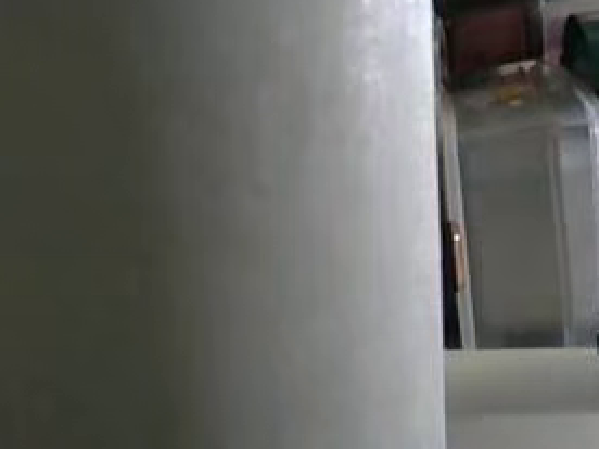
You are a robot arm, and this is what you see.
Depth of pixel <528, 200> from the viewer?
A: 44.7 cm
B: 159.4 cm
C: 84.4 cm
D: 301.2 cm
=> C: 84.4 cm
What depth does the camera see pixel <122, 148> at?
A: 5.4 cm
B: 10.2 cm
C: 2.9 cm
D: 1.5 cm
=> A: 5.4 cm
Tell me the distance from the viewpoint to pixel <383, 328>.
A: 3.5 cm
B: 6.0 cm
=> B: 6.0 cm
From this vantage point, how far off is pixel <307, 248>?
A: 3.1 cm
B: 1.7 cm
C: 5.7 cm
=> C: 5.7 cm
How far is pixel <528, 200> away from pixel <235, 309>?
A: 256.0 cm
B: 46.3 cm
C: 81.9 cm
D: 144.8 cm
=> C: 81.9 cm
